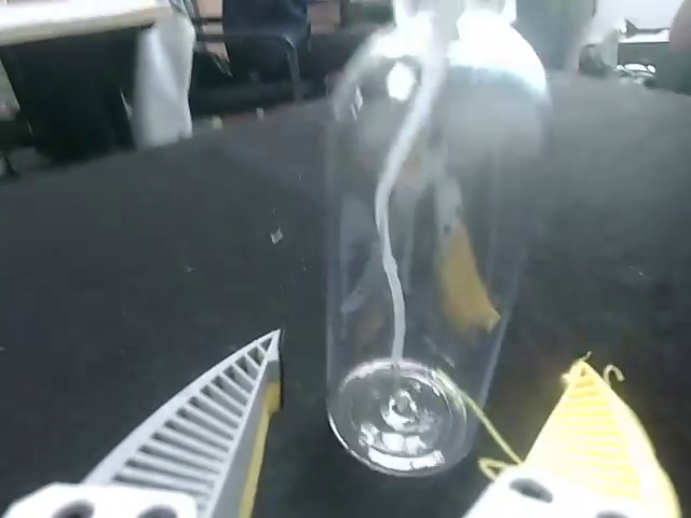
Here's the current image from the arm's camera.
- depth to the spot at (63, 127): 121.0 cm
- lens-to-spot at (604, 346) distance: 16.1 cm
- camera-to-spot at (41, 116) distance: 117.9 cm
